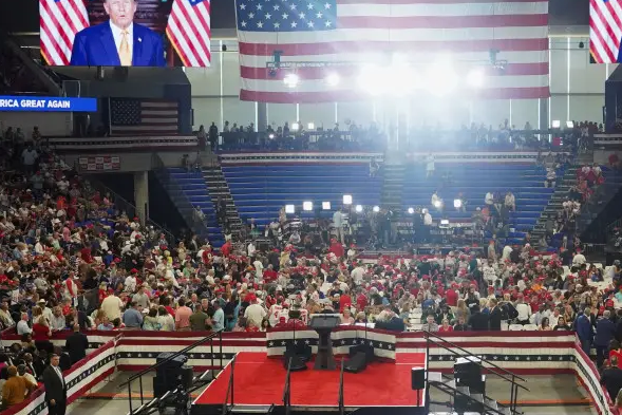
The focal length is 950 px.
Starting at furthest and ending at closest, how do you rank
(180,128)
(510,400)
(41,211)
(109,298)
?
(180,128) → (41,211) → (109,298) → (510,400)

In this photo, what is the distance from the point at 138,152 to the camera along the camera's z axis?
35075 mm

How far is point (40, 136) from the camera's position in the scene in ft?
111

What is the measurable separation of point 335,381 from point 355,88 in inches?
722

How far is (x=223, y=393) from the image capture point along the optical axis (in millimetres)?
15310

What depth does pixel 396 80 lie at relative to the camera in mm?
33517

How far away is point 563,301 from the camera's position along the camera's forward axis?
20.5m

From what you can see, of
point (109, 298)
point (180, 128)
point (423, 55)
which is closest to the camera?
point (109, 298)

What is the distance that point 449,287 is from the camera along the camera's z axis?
22.0 m

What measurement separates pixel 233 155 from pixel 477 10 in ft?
38.2

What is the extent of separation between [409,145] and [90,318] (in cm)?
1833

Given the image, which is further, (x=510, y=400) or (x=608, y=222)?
(x=608, y=222)

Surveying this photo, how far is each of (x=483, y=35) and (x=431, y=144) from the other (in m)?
6.75

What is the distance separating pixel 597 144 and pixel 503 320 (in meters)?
15.3

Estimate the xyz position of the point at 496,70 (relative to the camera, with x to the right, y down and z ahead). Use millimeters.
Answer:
(6172, -4569, 30923)

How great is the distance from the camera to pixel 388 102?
136 ft

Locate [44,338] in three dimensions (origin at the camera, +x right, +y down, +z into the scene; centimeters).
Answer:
(-487, 242, 1817)

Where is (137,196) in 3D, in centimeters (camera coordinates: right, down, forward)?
(-624, -39, 3542)

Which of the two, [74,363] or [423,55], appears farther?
[423,55]

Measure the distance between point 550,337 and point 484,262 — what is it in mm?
7193

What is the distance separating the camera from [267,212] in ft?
115

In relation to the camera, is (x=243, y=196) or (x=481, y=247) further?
(x=243, y=196)

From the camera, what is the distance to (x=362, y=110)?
4316 cm
